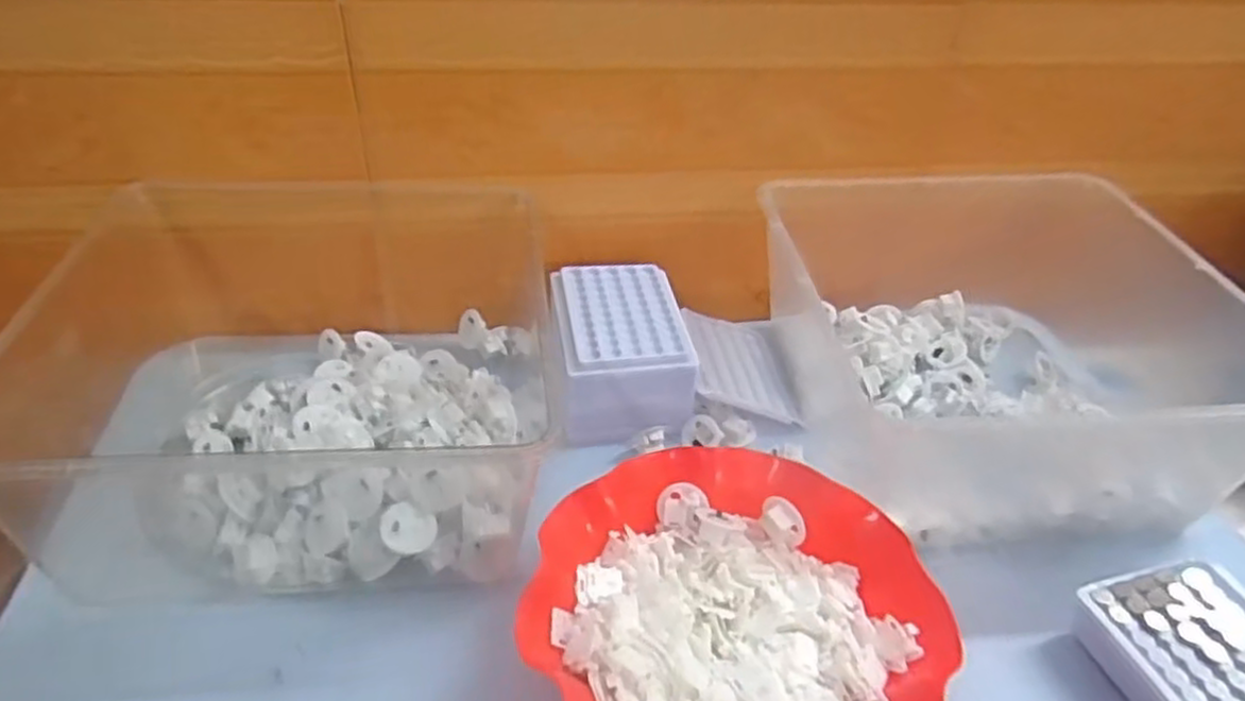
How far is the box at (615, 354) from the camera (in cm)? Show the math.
Edge pixels: (623, 264), (623, 441)
True size ≈ 13.9 cm
Size in the image = 441 − 264 = 177 px
Focal length ≈ 800 px
Distance from the camera = focal length × true size / size in the image = 800 × 13.9 / 177 = 62.8 cm
